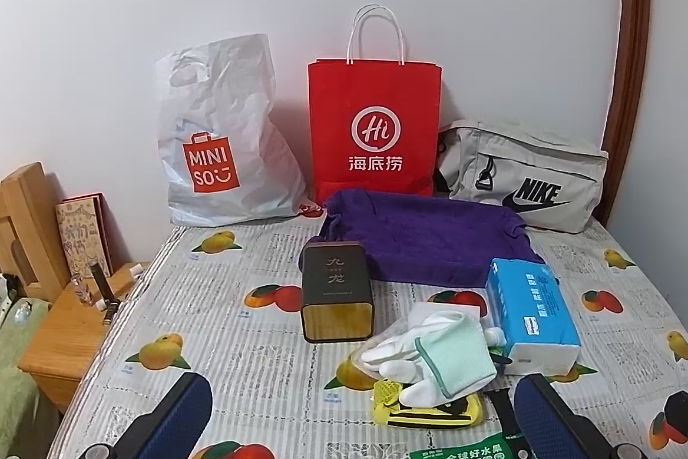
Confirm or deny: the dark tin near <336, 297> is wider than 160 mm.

Nope

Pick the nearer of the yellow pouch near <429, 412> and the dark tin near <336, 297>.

Closer: the yellow pouch

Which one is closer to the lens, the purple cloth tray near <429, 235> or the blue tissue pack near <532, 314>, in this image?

Pretty sure it's the blue tissue pack.

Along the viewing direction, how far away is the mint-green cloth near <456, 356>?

I'd say 325 mm.

